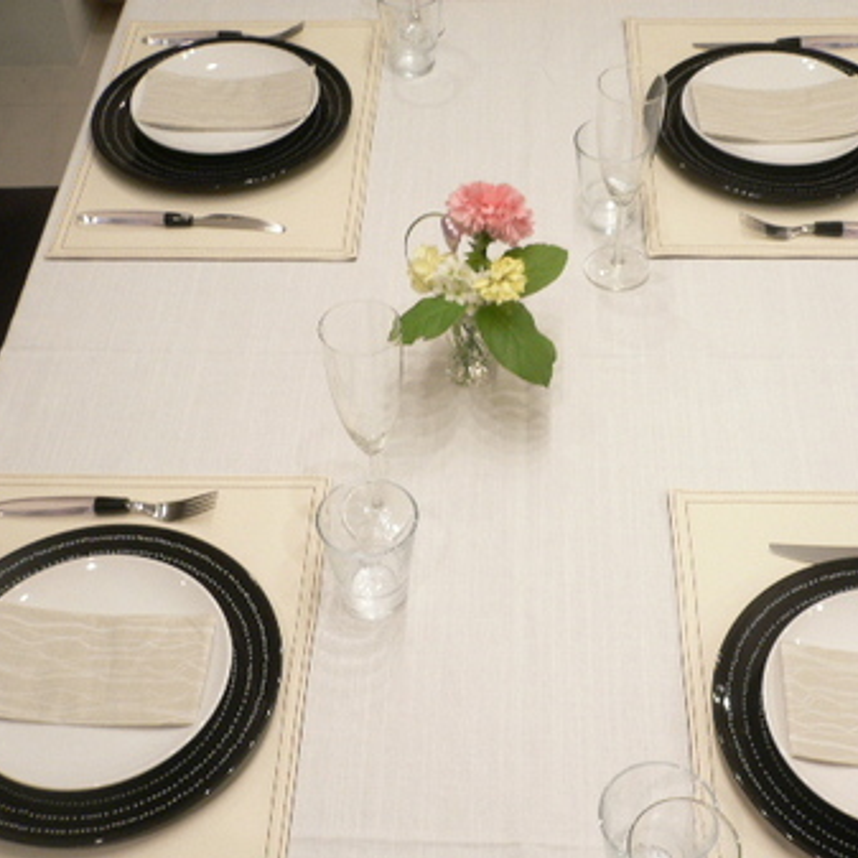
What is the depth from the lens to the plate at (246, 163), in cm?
151.4
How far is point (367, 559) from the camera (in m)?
1.034
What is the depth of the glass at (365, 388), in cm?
107.9
